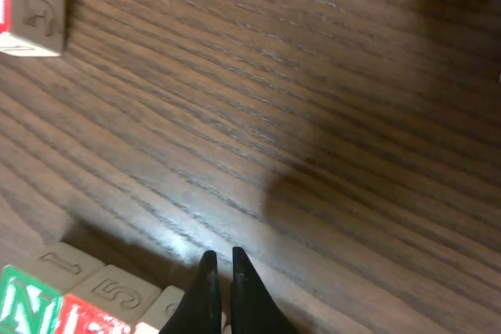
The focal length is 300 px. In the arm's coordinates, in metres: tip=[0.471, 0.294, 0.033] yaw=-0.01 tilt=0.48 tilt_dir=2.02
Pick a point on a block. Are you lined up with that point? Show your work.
Block: at (38, 279)
Where the gripper would land: (235, 245)
Gap right in the picture: about -0.075 m
Gap up in the picture: about -0.012 m
Picture right, in the arm's axes = (cos(yaw), sin(yaw)) = (cos(-0.01), sin(-0.01)) = (1.000, -0.010)
Picture up, in the arm's axes = (-sin(yaw), cos(yaw)) = (0.010, 1.000)
Move = gap right * picture right + gap up * picture up = -0.075 * (1.000, -0.010) + (-0.012) * (0.010, 1.000) = (-0.075, -0.011) m
Goal = tip + move = (0.471, 0.294) + (-0.075, -0.011) = (0.396, 0.283) m
Distance to move = sqrt((-0.075)^2 + (-0.011)^2) = 0.076 m
Lined up (within 0.02 m)? 0.076 >= 0.02, so no
